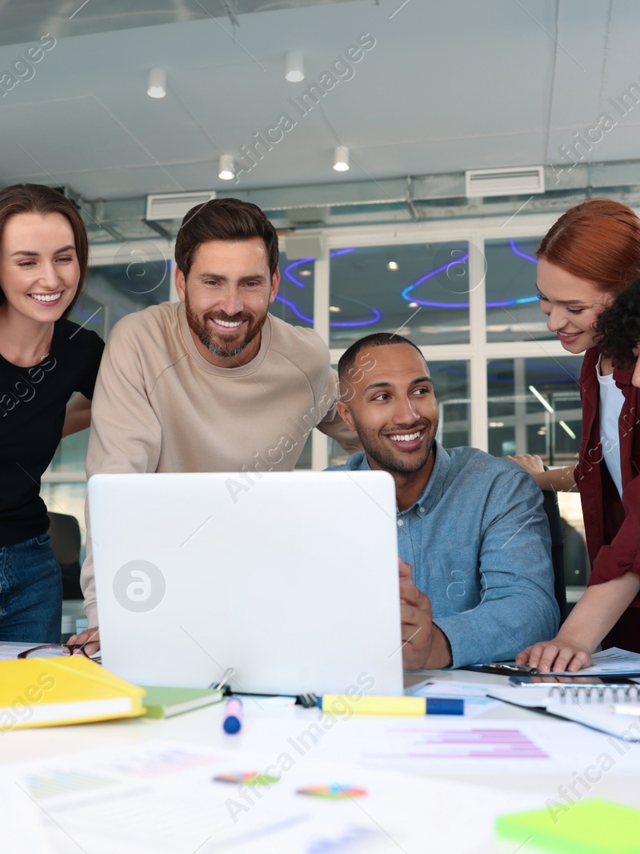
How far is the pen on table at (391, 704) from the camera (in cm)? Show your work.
Edges: (320, 704), (463, 707)
Real span across the view ≈ 16.8 cm
Span in the image = sqrt((463 - 320)^2 + (707 - 704)^2) = 143 px
Focal length ≈ 890 px
Depth = focal length * real span / span in the image = 890 * 16.8 / 143 = 104.6 cm
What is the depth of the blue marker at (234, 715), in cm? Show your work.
Edges: (236, 697), (231, 734)
Real span across the view ≈ 3.9 cm
Span in the image = sqrt((236 - 231)^2 + (734 - 697)^2) = 37 px
Depth = focal length * real span / span in the image = 890 * 3.9 / 37 = 93.8 cm
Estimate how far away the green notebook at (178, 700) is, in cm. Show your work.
Edges: (142, 700), (222, 700)
Real span across the view ≈ 9.3 cm
Span in the image = 222 - 142 = 80 px
Depth = focal length * real span / span in the image = 890 * 9.3 / 80 = 103.5 cm
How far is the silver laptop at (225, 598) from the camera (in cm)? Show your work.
Edges: (94, 584), (398, 584)
Real span across the view ≈ 37.7 cm
Span in the image = 398 - 94 = 304 px
Depth = focal length * real span / span in the image = 890 * 37.7 / 304 = 110.4 cm
